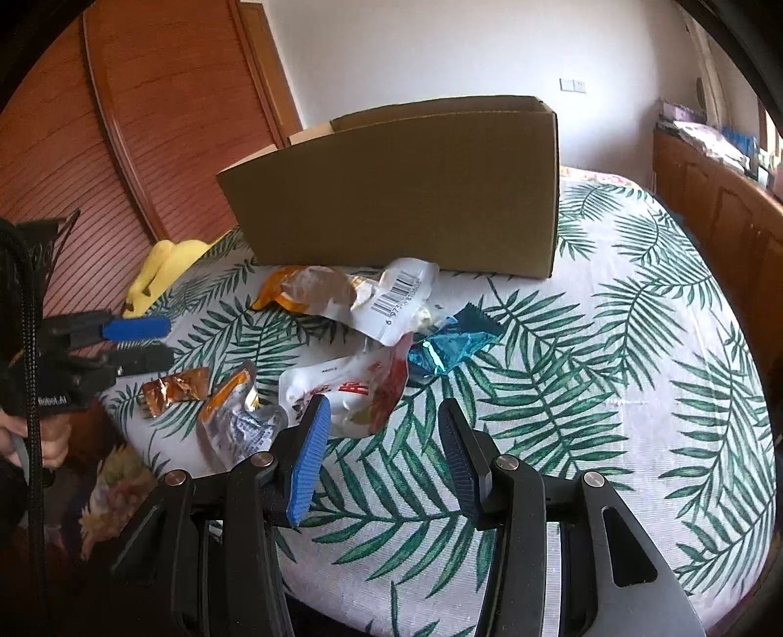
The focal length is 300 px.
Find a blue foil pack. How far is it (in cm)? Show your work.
Location: (448, 348)
Edges: (440, 328), (463, 361)
Span in pixels = √((463 − 440)² + (361 − 328)²) = 40 px
Real span ≈ 2.3 cm
Depth = focal length × real span ÷ span in pixels = 300 × 2.3 ÷ 40 = 17.2 cm
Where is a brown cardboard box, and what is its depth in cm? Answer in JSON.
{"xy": [416, 186], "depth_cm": 18.9}
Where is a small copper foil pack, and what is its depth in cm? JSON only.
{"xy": [174, 390], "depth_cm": 19.2}
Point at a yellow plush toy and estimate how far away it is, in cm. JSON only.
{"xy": [167, 270], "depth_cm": 62.4}
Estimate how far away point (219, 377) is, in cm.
20.8
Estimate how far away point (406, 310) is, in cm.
18.5
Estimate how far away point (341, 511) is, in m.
0.12
